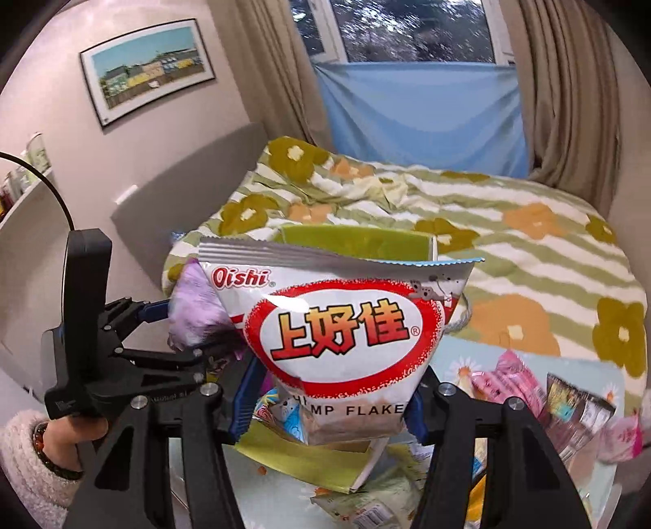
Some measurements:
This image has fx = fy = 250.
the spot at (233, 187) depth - 1.248 m
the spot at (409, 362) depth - 0.079 m
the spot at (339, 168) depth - 1.089 m
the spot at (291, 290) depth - 0.088 m
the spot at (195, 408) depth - 0.066 m
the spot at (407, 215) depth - 0.861 m
